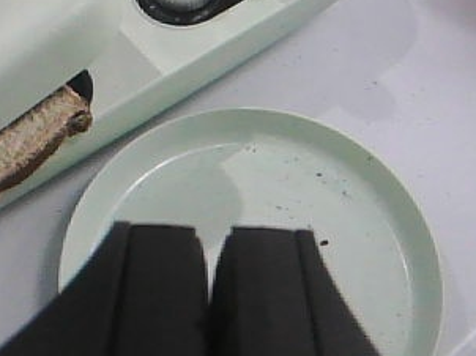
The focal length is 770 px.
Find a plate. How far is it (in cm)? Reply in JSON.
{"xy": [210, 172], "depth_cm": 43.0}
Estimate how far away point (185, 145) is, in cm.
43.3
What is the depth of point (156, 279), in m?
0.10
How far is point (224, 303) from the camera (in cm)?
9.8
